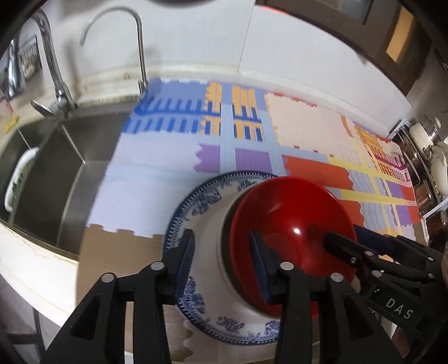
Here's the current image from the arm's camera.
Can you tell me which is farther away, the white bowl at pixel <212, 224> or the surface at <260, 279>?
the white bowl at pixel <212, 224>

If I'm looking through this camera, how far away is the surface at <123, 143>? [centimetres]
26.3 centimetres

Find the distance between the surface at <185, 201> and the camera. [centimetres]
19.3 centimetres

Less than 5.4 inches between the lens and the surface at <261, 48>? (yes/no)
no

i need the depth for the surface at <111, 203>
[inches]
8.1 inches

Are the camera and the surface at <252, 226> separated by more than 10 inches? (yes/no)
no

